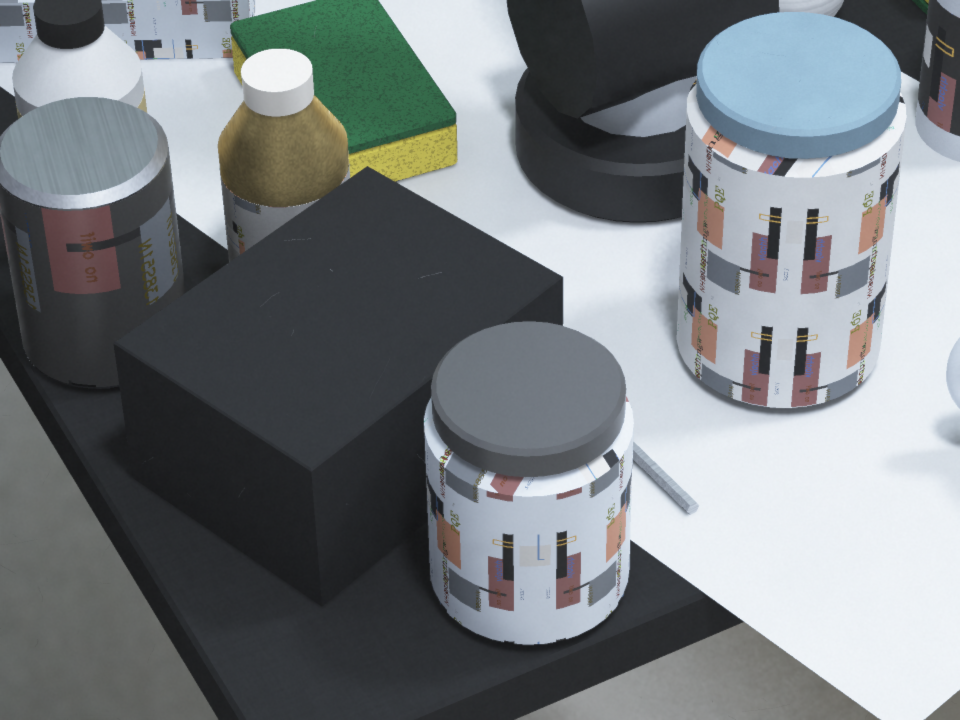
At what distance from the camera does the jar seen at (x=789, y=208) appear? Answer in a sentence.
The jar seen at (x=789, y=208) has a depth from the camera of 1127 mm.
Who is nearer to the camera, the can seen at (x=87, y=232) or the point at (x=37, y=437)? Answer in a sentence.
Of the can seen at (x=87, y=232) and the point at (x=37, y=437), the shallower in depth is the can seen at (x=87, y=232).
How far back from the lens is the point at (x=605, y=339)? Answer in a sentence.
The point at (x=605, y=339) sits 1244 mm from the camera.
